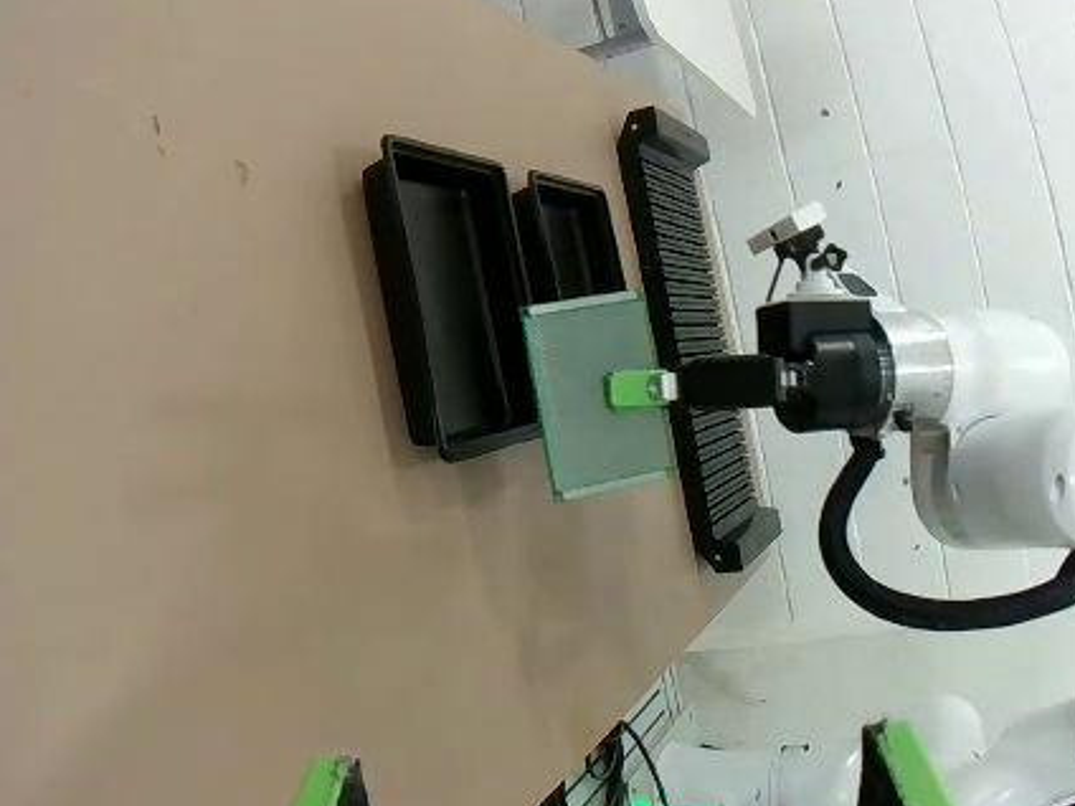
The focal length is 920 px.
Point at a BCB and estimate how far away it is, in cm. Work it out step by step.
Pixel: (589, 399)
Edge pixels: (581, 296), (615, 491)
Size in the image = sqrt((615 - 581)^2 + (491 - 296)^2) = 198 px
Physical size: about 12.0 cm
Depth = focal length * physical size / size in the image = 920 * 12.0 / 198 = 55.8 cm
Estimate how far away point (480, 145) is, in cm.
63.0
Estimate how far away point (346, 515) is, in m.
0.454
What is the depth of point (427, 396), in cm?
50.7
